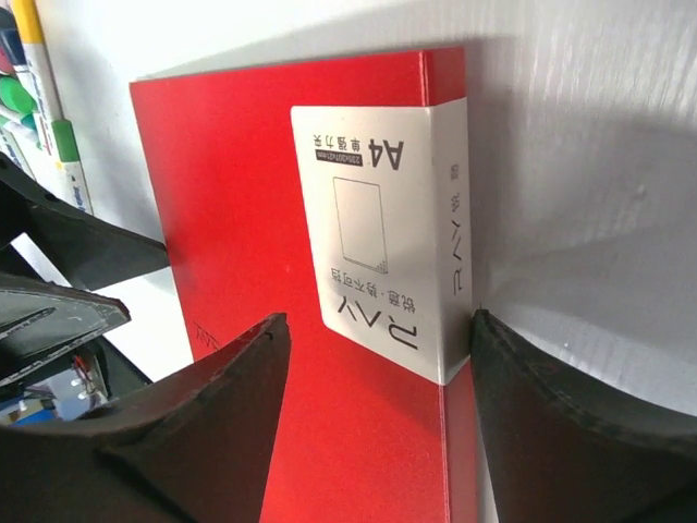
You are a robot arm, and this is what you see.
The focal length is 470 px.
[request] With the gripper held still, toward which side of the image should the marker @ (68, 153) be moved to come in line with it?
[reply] right
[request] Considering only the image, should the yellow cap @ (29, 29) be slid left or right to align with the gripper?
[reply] right
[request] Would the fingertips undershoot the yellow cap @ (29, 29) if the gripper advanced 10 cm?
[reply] yes
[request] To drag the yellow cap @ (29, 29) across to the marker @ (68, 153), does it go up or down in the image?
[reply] down
